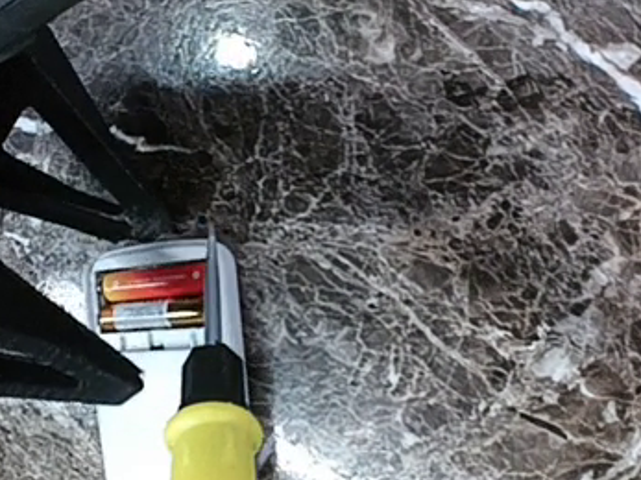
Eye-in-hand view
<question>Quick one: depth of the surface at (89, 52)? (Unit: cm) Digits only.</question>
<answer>22.1</answer>
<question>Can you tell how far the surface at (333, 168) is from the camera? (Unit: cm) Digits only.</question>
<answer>20.0</answer>
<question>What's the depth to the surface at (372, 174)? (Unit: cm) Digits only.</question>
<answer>19.6</answer>
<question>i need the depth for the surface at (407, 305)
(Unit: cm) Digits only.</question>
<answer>19.5</answer>
